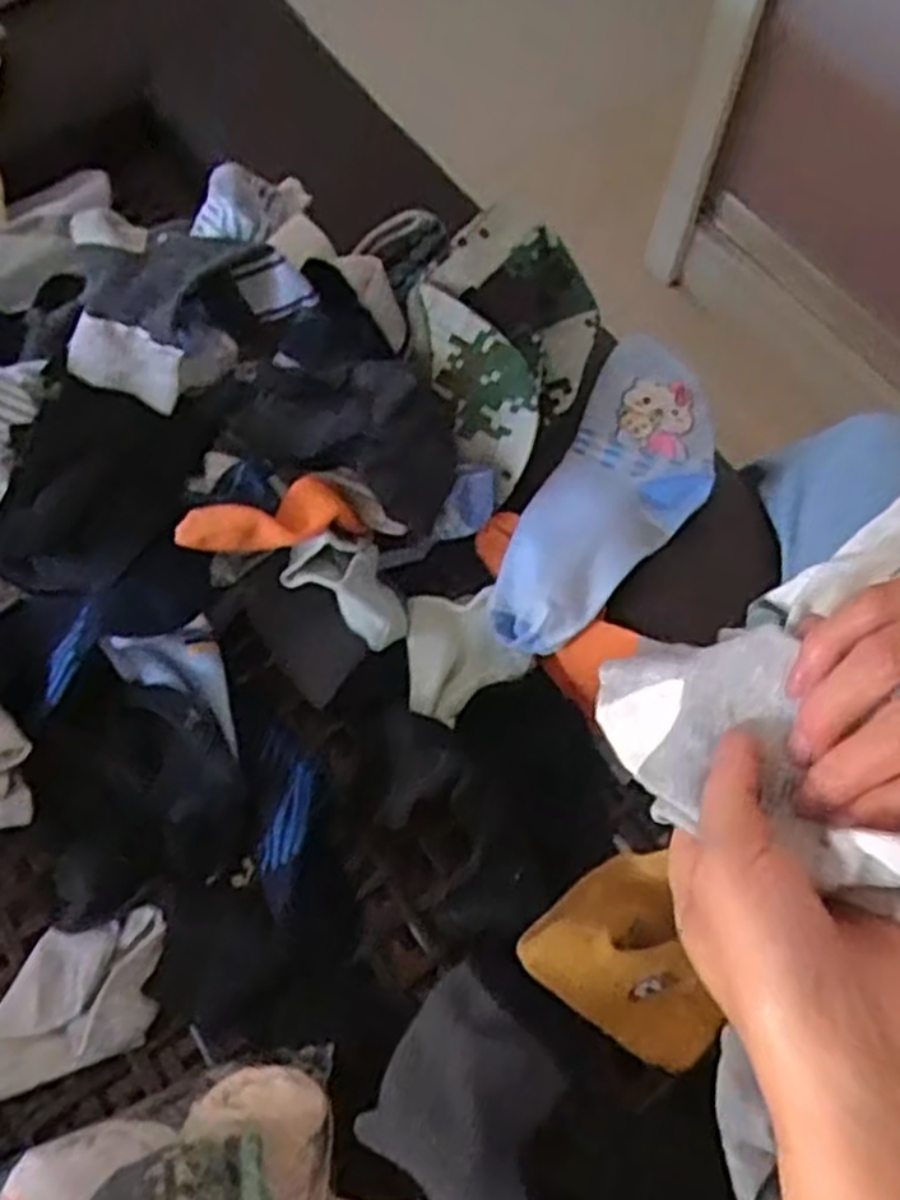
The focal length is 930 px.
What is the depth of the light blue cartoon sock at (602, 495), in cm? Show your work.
Endpoints: (688, 368), (528, 655)
Actual span ≈ 19.4 cm
Span in pixels = √((688 - 528)² + (655 - 368)²) = 329 px
Distance from the camera = focal length × actual span / span in pixels = 930 × 19.4 / 329 = 54.8 cm
